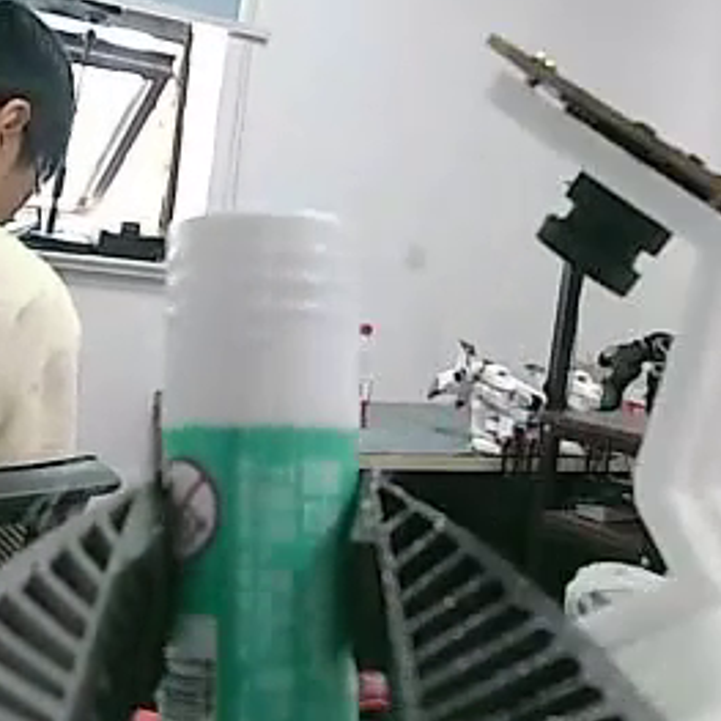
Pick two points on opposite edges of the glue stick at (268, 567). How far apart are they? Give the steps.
True span ≈ 1.6 cm
Edges: (183, 567), (347, 568)
Apparent span = √((347 - 183)² + (568 - 567)²) = 164 px
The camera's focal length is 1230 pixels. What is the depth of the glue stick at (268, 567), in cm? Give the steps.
Distance = focal length × true span / apparent span = 1230 × 1.6 / 164 = 12.0 cm
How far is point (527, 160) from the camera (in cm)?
341.1
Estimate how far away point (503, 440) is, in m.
2.536
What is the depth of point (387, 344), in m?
3.283
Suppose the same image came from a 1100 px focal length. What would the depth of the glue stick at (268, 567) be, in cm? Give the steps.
Distance = focal length × true span / apparent span = 1100 × 1.6 / 164 = 10.7 cm
